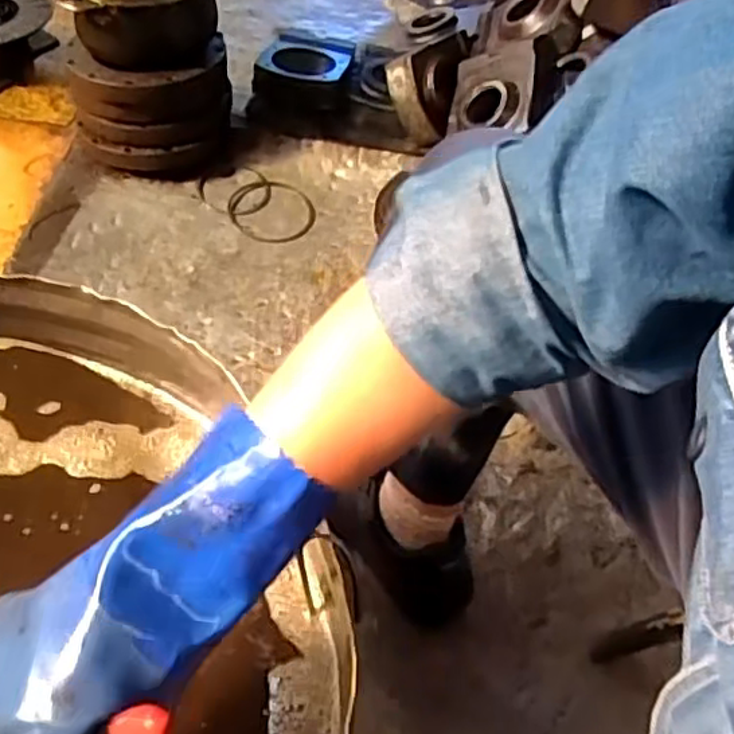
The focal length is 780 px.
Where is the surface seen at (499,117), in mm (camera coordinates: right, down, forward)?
(207, -395, 1233)

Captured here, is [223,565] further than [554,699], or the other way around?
[554,699]

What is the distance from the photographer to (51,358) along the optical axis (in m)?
0.629

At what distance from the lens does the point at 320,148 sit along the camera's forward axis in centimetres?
122.3

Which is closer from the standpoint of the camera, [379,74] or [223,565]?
[223,565]

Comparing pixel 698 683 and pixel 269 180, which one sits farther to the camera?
pixel 269 180

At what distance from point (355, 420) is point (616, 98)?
17.0 centimetres

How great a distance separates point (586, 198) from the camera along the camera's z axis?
0.294 meters

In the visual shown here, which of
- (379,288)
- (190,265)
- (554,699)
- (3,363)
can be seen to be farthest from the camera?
(190,265)

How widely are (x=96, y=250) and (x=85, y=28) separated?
12.06 inches

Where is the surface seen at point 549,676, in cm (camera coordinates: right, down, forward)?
(18.0, 30.9, 84.5)

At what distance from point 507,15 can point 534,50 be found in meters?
0.103

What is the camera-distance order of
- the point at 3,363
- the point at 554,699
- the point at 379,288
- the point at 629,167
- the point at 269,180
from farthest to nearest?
the point at 269,180, the point at 554,699, the point at 3,363, the point at 379,288, the point at 629,167

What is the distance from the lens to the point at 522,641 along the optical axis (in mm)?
857

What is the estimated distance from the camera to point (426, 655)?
2.683 feet

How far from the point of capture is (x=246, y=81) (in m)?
1.376

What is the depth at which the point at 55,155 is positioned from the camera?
1212 mm

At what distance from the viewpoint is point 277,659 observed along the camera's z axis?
0.528 meters

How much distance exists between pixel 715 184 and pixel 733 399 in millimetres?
68

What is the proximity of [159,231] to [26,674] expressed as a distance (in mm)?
840

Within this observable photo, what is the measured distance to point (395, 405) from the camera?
0.358m

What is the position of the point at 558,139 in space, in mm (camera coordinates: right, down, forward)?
(74, -89, 306)

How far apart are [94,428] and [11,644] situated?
0.260 m
